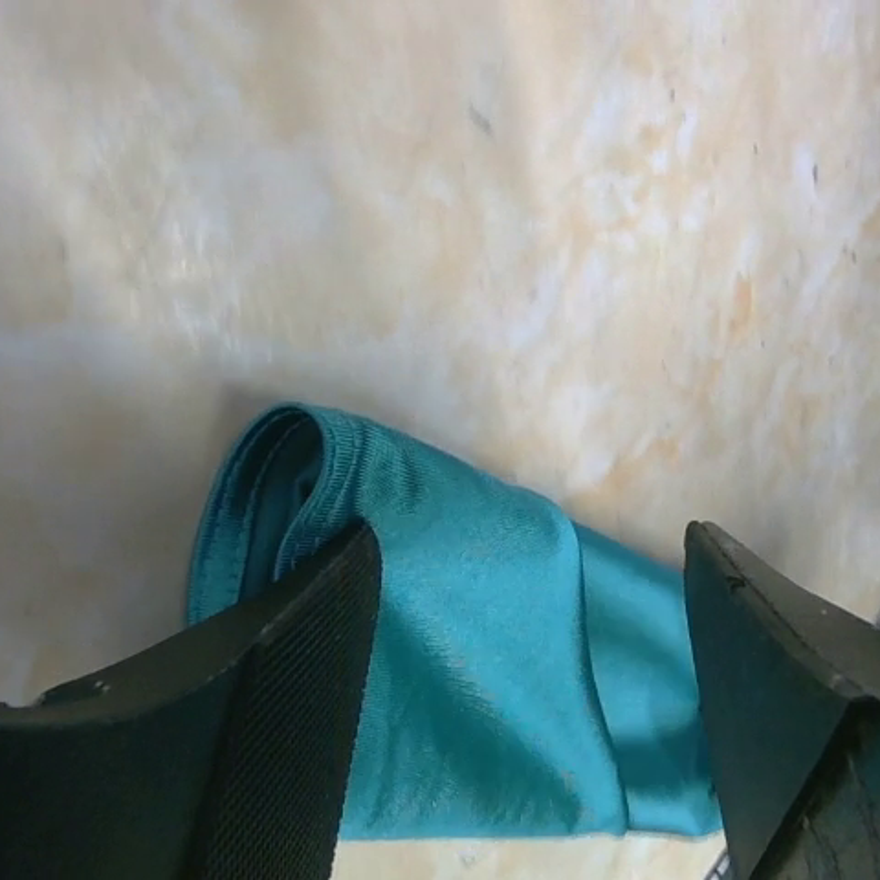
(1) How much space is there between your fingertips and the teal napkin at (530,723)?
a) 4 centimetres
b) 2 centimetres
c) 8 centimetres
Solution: c)
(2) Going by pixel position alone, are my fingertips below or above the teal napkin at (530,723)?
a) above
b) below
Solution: a)
